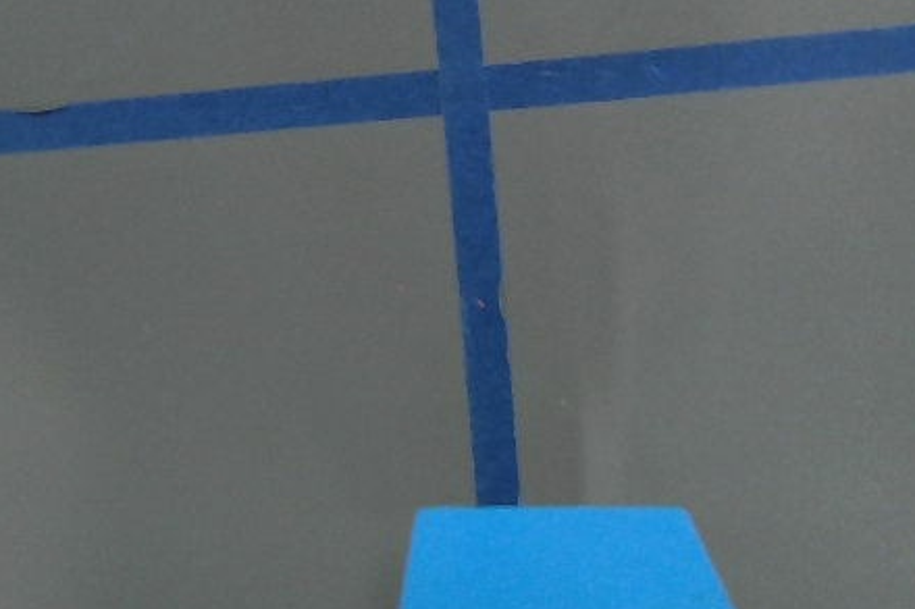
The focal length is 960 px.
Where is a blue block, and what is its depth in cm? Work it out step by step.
Location: (527, 601)
Opposite edges: (402, 601), (728, 601)
Size in pixels = 728 − 402 = 326 px
Real size ≈ 4.6 cm
Depth = focal length × real size ÷ size in pixels = 960 × 4.6 ÷ 326 = 13.5 cm
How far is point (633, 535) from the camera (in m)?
0.16
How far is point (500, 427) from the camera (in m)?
0.21
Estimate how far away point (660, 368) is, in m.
0.21
